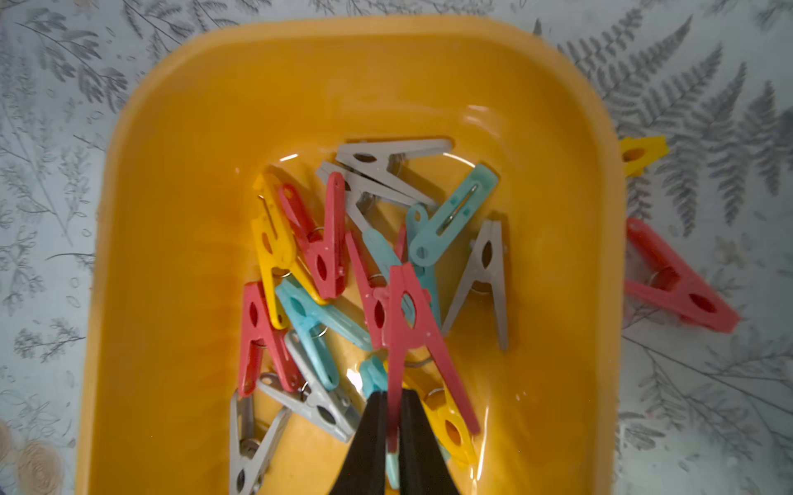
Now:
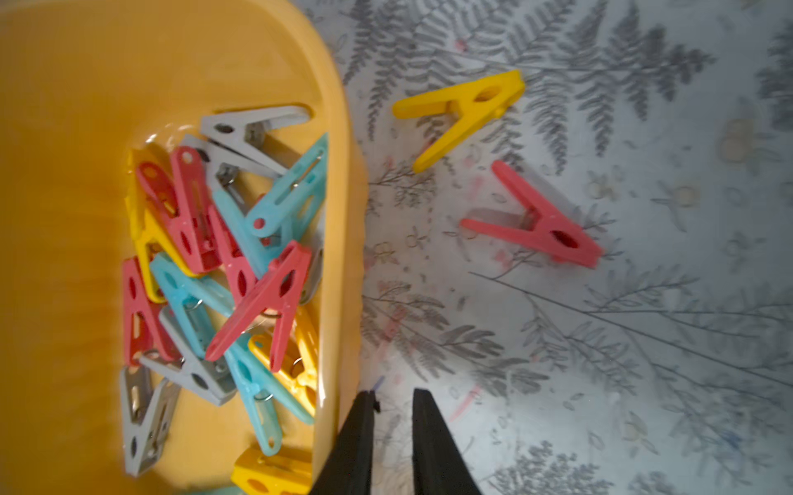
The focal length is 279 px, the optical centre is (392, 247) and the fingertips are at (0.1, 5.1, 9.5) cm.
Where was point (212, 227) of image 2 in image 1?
[348, 254]
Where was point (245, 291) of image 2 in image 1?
[383, 322]
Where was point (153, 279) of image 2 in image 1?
[278, 305]
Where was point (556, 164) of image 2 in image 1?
[684, 226]
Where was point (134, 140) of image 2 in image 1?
[260, 166]
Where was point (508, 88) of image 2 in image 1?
[653, 152]
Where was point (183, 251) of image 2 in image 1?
[317, 276]
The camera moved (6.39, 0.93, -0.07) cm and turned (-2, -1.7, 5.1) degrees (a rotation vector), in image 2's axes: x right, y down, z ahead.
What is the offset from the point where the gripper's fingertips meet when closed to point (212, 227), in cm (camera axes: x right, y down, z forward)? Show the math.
Match in image 1: (348, 254)
Lens distortion: small
Without the rotation = (348, 254) rotated by (2, 1.7, -5.1) degrees = (357, 248)
Shift in x = 357 - 212 = 145 px
Pixels from centre = 357 - 392 = -35 px
Depth = (focal length × move right - pixels from centre × move ahead) / shift = (279 × 6.39 - (-35) × (-0.07)) / 145 = (1782.81 - 2.45) / 145 = 1780.36 / 145 = 12.3 cm
Right of the camera = (x - centre x) × depth / focal length = (212 - 392) × 12.3 / 279 = -7.9 cm
Down from the camera = (y - centre y) × depth / focal length = (227 - 247) × 12.3 / 279 = -0.9 cm
From the fingertips = (right, down, depth) - fingertips = (-7.9, -0.9, 12.3) - (0.1, 5.1, 9.5) = (-8.0, -6.0, 2.8) cm
Is that point where the fingertips would close? no
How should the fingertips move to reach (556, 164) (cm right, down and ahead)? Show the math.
Match in image 1: (684, 226)
Lens distortion: small
Without the rotation = (684, 226) rotated by (2, 1.7, -5.1) degrees = (700, 188)
Shift in x = 700 - 556 = 144 px
Pixels from centre = 700 - 392 = 308 px
Depth = (focal length × move right - pixels from centre × move ahead) / shift = (279 × 6.39 - 308 × (-0.07)) / 144 = (1782.81 - (-21.56)) / 144 = 1804.37 / 144 = 12.5 cm
Right of the camera ≈ 7.4 cm
Down from the camera ≈ -3.5 cm
From the fingertips = (right, down, depth) - fingertips = (7.4, -3.5, 12.5) - (0.1, 5.1, 9.5) = (7.3, -8.6, 3.0) cm
Is that point where the fingertips would close? no
